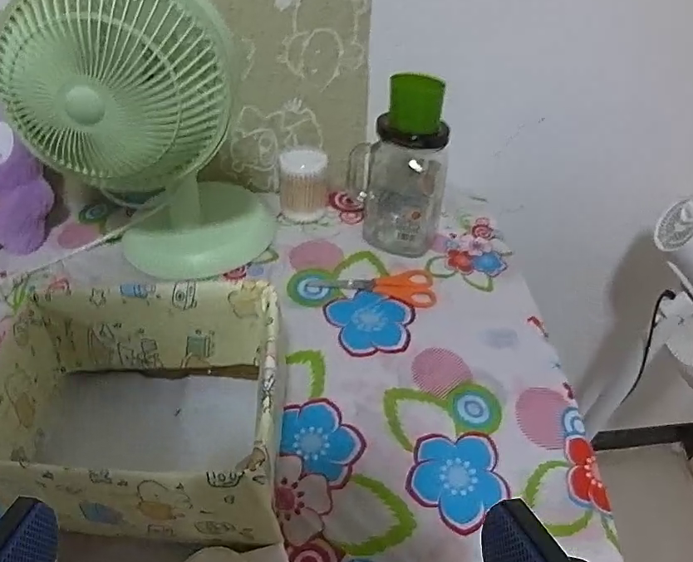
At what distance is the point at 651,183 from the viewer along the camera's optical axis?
68.3 centimetres

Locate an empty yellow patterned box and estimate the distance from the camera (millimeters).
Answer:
(140,487), 235 millimeters

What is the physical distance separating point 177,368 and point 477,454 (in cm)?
25.3

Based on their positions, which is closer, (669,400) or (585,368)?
(585,368)

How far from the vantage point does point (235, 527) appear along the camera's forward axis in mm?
267

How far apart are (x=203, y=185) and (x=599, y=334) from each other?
74.2 cm

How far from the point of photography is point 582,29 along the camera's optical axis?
53.7cm

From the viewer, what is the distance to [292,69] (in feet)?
1.826

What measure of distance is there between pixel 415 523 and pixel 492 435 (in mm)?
103

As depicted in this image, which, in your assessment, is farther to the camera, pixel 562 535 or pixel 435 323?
pixel 435 323

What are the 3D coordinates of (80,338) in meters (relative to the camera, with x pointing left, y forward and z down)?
(0.208, 0.362, 0.041)

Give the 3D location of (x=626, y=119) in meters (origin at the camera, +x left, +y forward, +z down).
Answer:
(-0.394, 0.617, -0.235)

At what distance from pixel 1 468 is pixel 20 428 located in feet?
0.259

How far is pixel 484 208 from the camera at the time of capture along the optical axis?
650mm

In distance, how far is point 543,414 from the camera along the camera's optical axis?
40.6 cm

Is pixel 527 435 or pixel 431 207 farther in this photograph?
pixel 431 207

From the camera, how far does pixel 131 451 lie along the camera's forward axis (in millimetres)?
343

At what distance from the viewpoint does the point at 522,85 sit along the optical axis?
0.587 m
